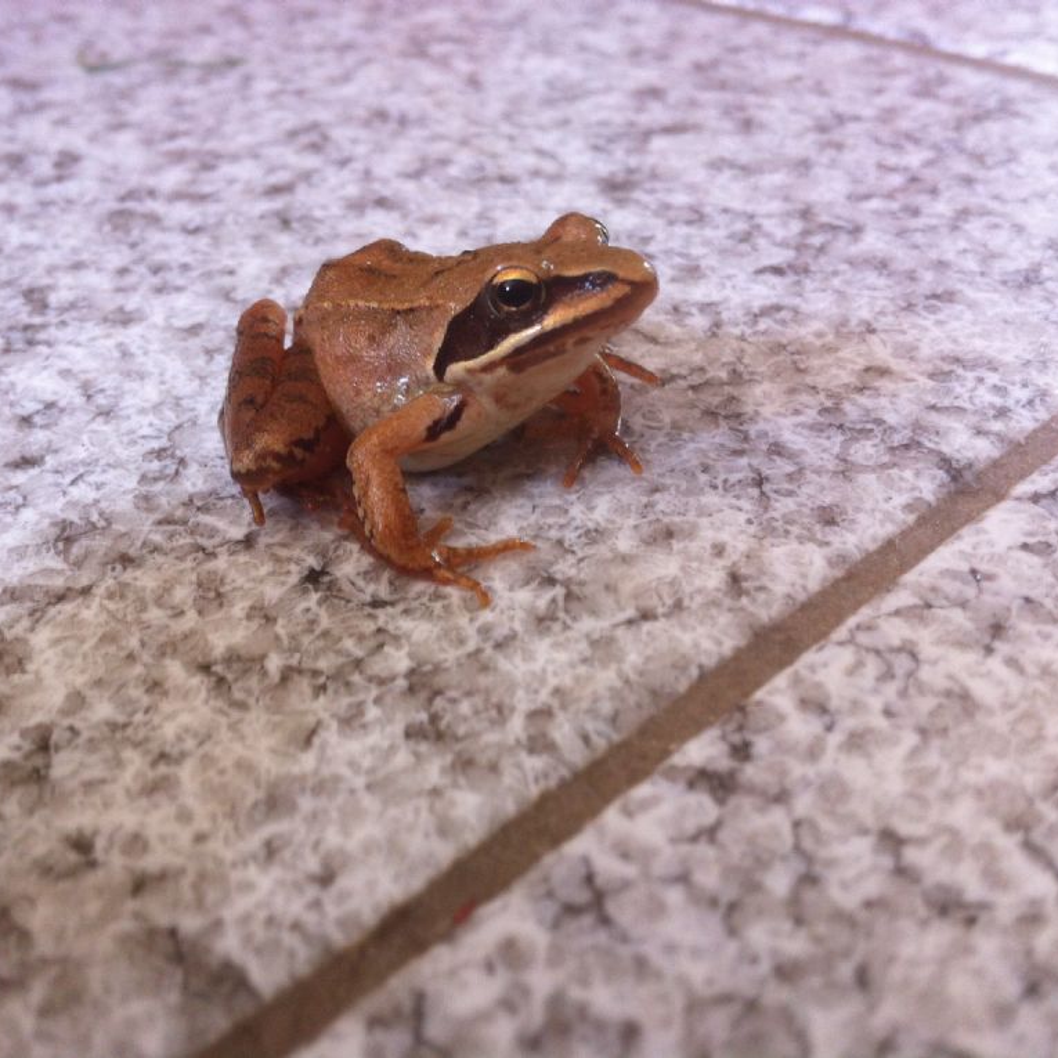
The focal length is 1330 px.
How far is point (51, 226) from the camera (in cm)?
16.6
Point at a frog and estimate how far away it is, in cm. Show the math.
Location: (432, 378)
Edges: (227, 463), (657, 285)
Size in the image = √((657 − 227)² + (463 − 285)²) = 465 px
Actual size ≈ 4.3 cm
Depth = focal length × actual size ÷ size in the image = 1330 × 4.3 ÷ 465 = 12.3 cm
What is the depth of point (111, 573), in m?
0.116
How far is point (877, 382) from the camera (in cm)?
13.1
